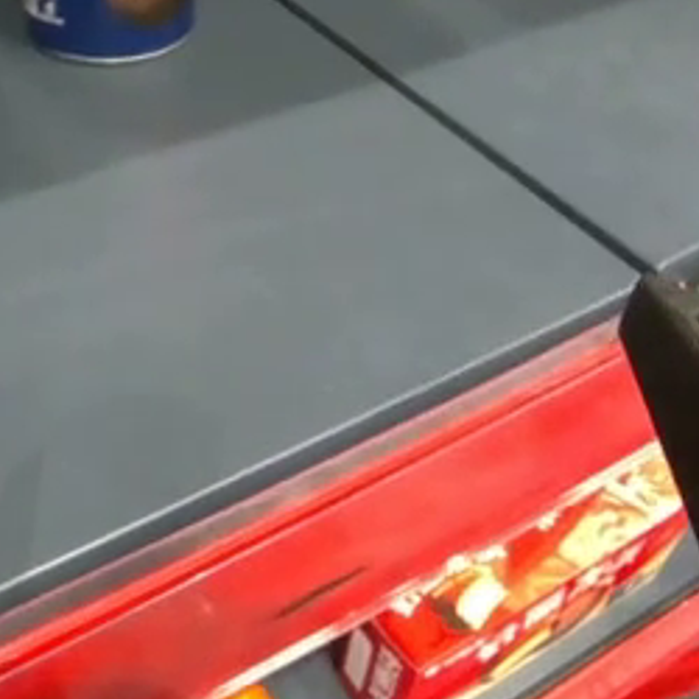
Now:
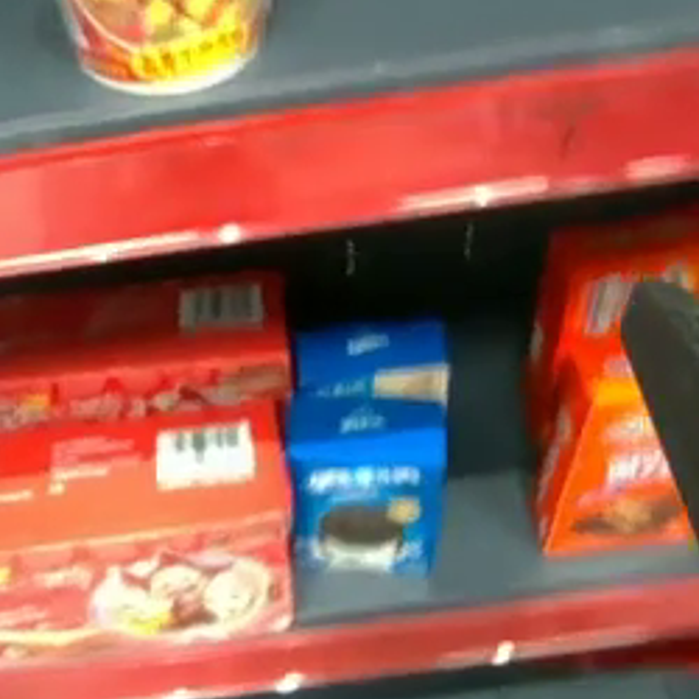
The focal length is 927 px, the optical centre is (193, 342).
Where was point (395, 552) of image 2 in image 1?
out of view
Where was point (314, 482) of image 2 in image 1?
out of view
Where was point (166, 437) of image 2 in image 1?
out of view
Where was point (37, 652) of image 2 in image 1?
out of view
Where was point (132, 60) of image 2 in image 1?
out of view
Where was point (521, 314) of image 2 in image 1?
hidden
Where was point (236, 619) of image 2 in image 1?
out of view
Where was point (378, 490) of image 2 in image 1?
out of view
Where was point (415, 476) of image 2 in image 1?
out of view
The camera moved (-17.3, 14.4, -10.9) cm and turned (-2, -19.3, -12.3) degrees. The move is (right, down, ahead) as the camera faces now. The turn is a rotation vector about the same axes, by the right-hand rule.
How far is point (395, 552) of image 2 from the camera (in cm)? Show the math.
Same point in image 1: out of view, so can't triangulate
Depth by eye ≈ 60.5 cm
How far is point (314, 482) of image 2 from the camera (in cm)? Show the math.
Same point in image 1: out of view, so can't triangulate
Depth by eye ≈ 56.1 cm
